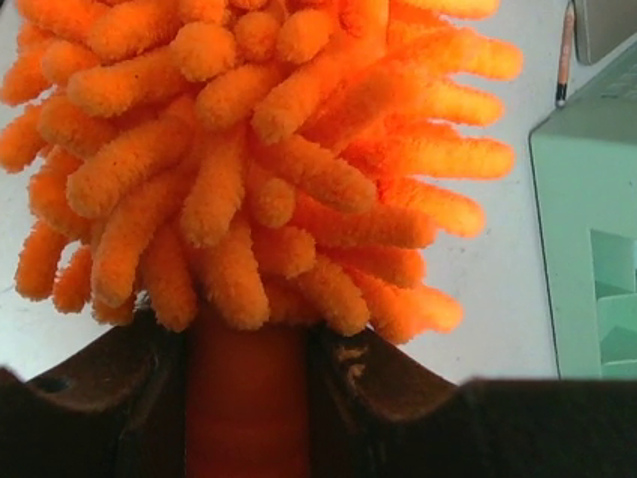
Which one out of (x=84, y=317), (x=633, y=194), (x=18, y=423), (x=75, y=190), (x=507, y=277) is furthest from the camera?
(x=507, y=277)

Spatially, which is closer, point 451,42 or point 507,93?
point 451,42

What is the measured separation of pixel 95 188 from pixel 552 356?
0.619 m

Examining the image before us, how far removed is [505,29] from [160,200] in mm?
425

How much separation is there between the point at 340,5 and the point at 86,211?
5.1 cm

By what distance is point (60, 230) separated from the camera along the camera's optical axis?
0.326 ft

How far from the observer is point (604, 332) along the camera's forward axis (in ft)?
2.015

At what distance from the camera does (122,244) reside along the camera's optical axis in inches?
3.59

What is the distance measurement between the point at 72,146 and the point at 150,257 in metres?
0.022

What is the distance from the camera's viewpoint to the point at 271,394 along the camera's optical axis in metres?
0.103

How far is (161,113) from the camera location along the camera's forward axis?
0.309ft

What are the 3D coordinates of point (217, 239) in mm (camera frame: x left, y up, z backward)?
(16, 0, -91)

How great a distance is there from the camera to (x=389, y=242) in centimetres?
10.1

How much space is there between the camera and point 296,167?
0.093m

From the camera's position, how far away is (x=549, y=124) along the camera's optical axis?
19.99 inches

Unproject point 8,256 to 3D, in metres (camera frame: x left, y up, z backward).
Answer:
(0.138, -0.008, -0.253)

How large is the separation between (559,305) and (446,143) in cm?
52.9

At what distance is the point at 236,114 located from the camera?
0.297 feet

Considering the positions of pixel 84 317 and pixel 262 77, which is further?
pixel 84 317

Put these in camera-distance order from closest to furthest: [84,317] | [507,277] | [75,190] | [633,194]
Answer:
[75,190], [84,317], [633,194], [507,277]

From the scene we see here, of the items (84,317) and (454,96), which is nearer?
(454,96)

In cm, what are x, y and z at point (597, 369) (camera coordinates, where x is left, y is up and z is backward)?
(-26.3, -12.3, -60.1)
